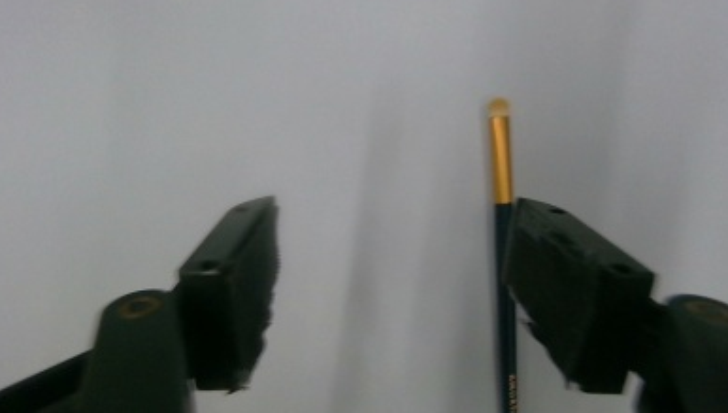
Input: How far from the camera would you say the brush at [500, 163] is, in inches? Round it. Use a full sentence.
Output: The estimated depth of the brush at [500, 163] from the camera is 7 in.
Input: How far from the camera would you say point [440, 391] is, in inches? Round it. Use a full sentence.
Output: The estimated depth of point [440, 391] from the camera is 7 in.
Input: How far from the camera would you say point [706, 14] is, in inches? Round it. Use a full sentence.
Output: The estimated depth of point [706, 14] from the camera is 7 in.
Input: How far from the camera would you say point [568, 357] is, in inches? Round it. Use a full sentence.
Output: The estimated depth of point [568, 357] from the camera is 3 in.
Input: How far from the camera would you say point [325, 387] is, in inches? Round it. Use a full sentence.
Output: The estimated depth of point [325, 387] from the camera is 7 in.
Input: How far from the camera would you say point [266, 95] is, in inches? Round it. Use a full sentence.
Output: The estimated depth of point [266, 95] from the camera is 7 in.
